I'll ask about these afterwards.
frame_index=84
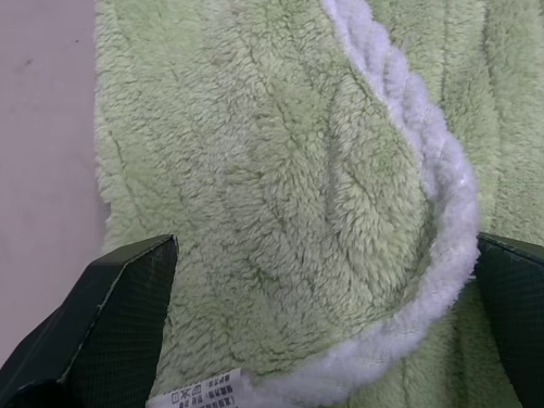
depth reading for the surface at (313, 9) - 110 mm.
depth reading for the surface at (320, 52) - 107 mm.
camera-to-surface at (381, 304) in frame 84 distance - 86 mm.
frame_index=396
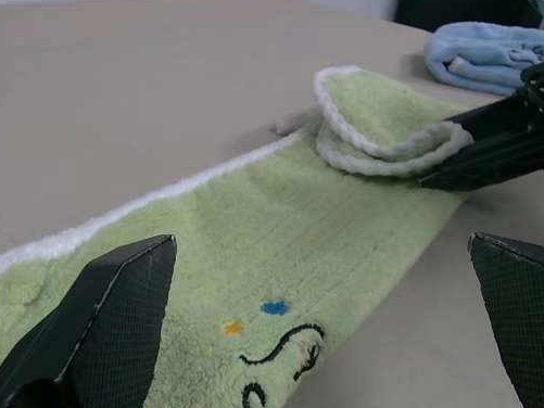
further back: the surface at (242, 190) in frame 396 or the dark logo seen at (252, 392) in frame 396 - The surface at (242, 190) in frame 396.
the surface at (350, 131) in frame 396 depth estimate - 260 mm.
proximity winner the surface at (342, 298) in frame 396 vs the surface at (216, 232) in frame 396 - The surface at (342, 298) in frame 396.
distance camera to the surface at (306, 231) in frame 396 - 208 mm.
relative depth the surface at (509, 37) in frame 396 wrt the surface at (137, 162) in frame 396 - 243 mm.
